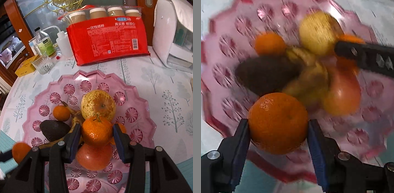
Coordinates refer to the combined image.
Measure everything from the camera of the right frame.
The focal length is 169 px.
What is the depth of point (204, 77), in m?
0.162
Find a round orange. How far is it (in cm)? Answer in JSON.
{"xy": [278, 123], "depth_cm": 10.5}
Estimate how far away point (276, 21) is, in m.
0.261
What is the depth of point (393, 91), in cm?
20.3
